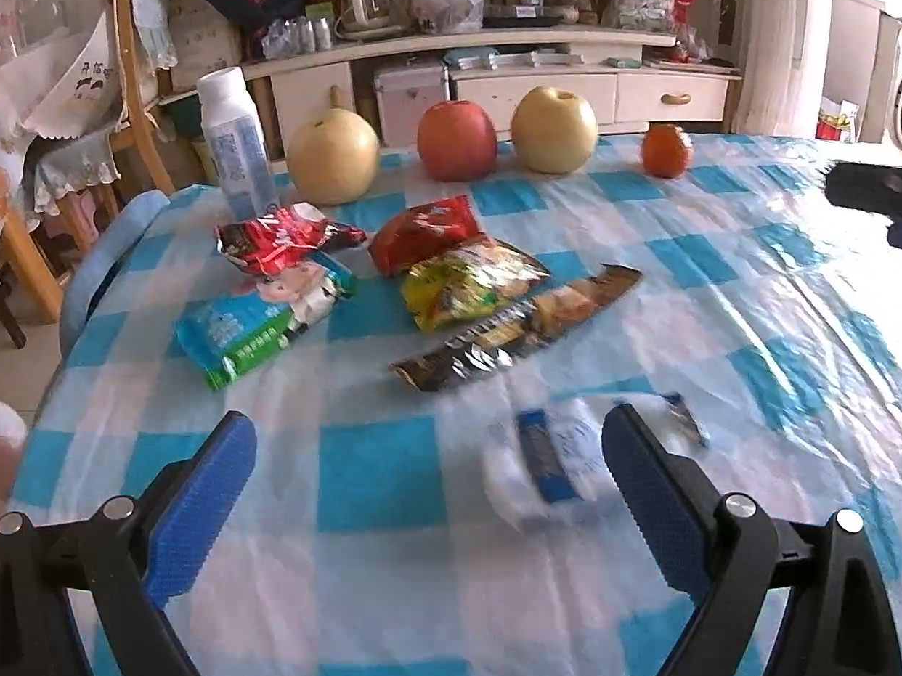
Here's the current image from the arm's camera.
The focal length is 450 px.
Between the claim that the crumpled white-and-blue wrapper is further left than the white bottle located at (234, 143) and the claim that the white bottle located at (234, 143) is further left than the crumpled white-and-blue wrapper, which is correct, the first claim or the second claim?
The second claim.
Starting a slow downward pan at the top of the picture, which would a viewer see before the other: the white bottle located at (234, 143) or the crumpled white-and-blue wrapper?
The white bottle.
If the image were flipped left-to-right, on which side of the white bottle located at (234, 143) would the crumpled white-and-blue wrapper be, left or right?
Left.
